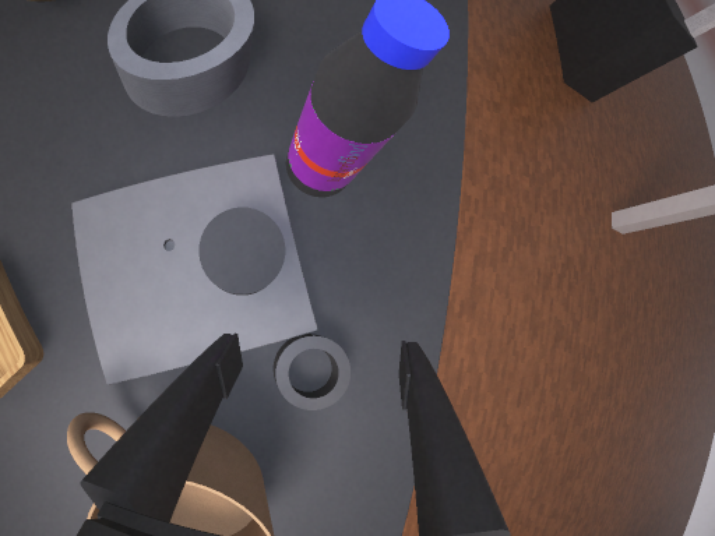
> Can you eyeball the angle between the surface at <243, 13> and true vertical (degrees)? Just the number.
90
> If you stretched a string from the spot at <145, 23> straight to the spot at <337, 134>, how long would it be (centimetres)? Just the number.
19.2
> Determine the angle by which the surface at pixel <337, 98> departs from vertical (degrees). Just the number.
21
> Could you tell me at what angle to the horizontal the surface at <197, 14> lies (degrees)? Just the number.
90
